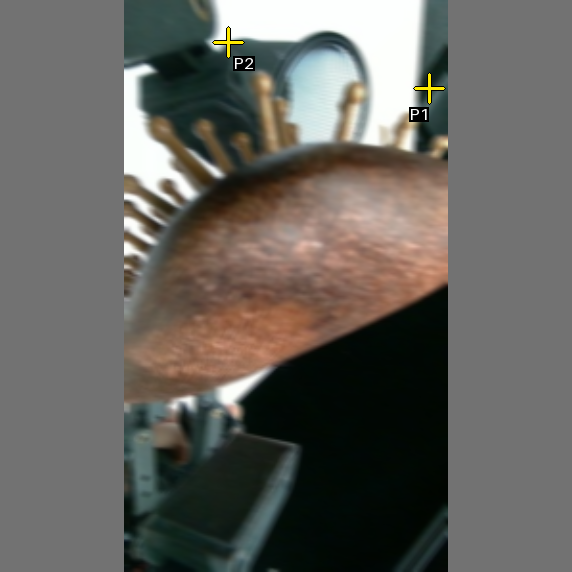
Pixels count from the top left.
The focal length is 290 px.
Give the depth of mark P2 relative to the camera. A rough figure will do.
around 22 cm

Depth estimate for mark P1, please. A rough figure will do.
around 72 cm

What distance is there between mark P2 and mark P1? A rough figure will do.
around 71 cm

